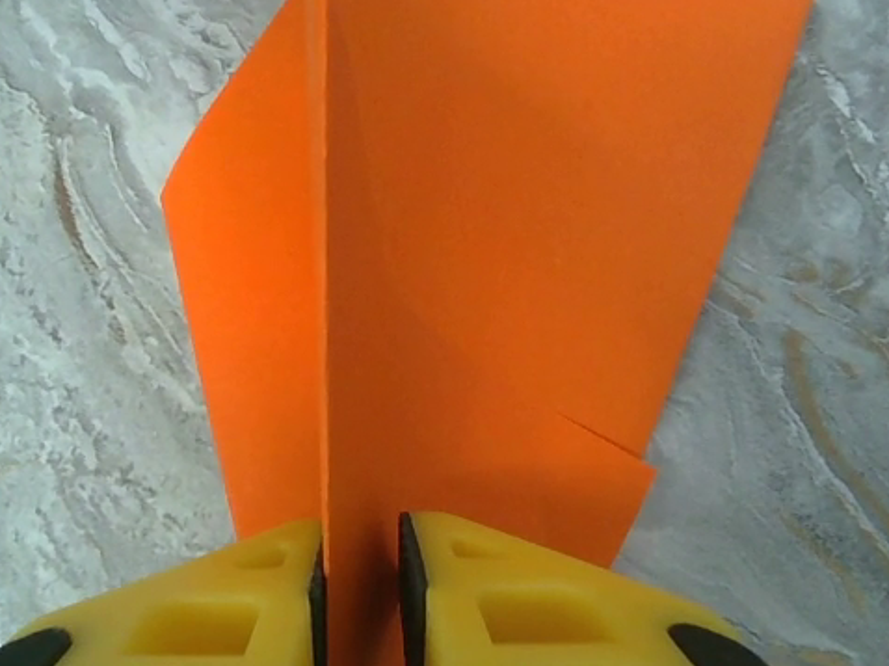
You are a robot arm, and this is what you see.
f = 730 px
how much further forward from the fingertips to the orange paper near x=452, y=205
Report lengths in inches. No need to be exact. Digits only. 2
Camera view: the orange paper near x=452, y=205 left or right of the gripper? right
